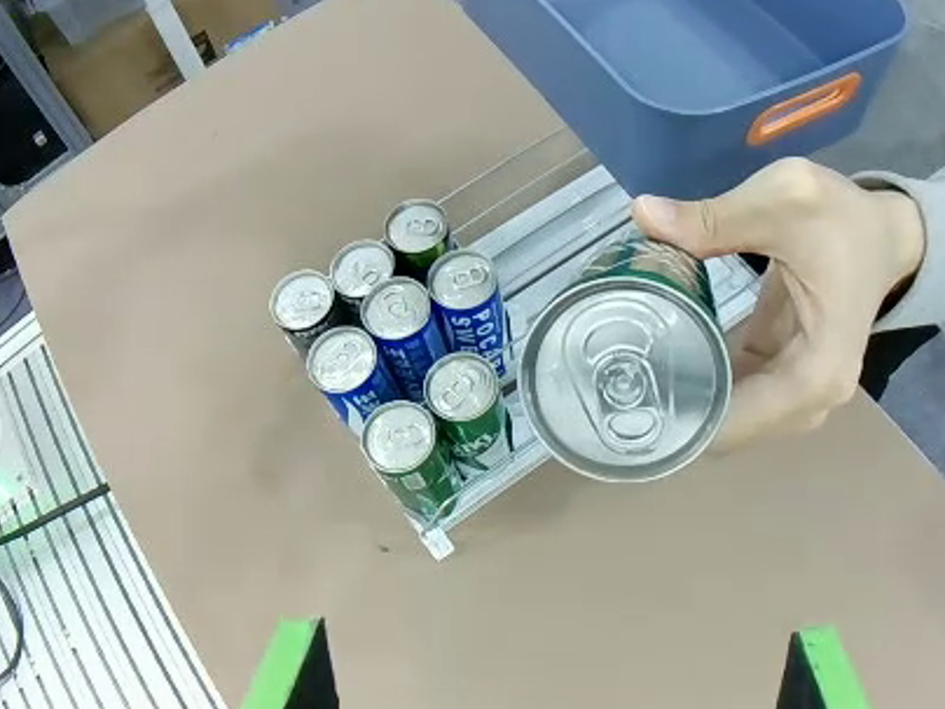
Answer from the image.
More than 2 cm wide: is that true of the green can at pixel (464, 398)? Yes.
Give me the range from the camera to the blue bin at pixel (702, 38). (in cm) Tell me briefly. Roughly 56.2 cm from the viewpoint.
